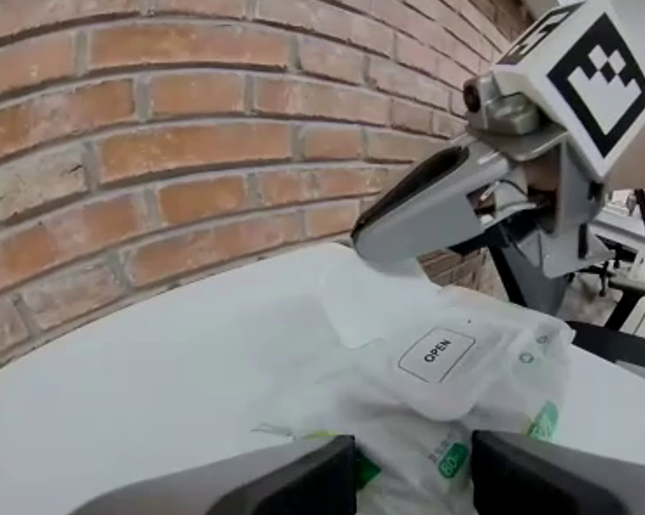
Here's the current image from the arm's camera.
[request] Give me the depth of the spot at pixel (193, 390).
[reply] about 192 mm
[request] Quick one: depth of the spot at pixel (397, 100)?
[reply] about 442 mm
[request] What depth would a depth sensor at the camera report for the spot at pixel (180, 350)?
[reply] about 235 mm
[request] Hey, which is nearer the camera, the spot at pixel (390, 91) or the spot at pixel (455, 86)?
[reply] the spot at pixel (390, 91)
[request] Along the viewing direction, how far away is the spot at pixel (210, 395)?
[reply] about 186 mm
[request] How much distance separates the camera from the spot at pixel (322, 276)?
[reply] about 342 mm
